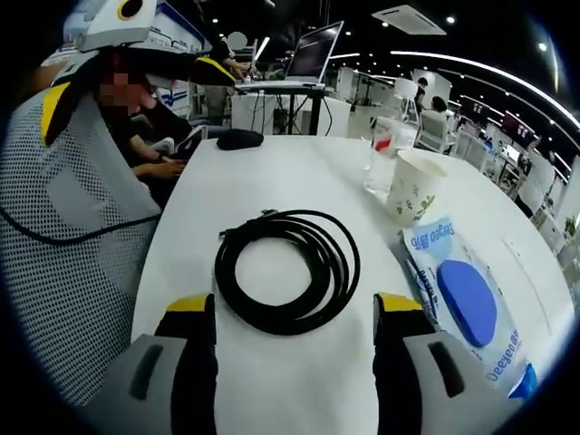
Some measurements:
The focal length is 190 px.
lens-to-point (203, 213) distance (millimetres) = 203
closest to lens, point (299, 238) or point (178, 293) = point (178, 293)
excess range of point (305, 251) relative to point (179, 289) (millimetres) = 45
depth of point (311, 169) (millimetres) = 314
